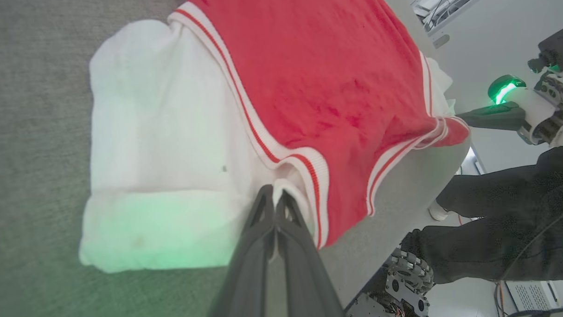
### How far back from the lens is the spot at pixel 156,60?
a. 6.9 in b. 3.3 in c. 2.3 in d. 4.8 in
d. 4.8 in

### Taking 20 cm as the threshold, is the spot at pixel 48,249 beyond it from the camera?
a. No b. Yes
a. No

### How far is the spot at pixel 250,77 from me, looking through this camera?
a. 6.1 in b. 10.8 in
a. 6.1 in

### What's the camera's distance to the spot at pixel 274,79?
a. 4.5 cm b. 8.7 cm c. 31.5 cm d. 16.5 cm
d. 16.5 cm

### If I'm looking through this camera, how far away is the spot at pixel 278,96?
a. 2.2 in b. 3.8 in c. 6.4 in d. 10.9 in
c. 6.4 in

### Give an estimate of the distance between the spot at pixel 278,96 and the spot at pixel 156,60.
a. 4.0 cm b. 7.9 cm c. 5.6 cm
b. 7.9 cm

